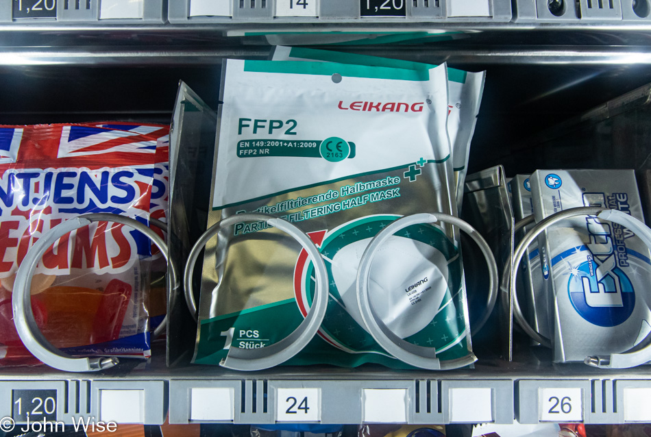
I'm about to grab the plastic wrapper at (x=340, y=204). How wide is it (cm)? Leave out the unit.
12.9
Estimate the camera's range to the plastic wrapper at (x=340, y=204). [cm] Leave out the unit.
24.0
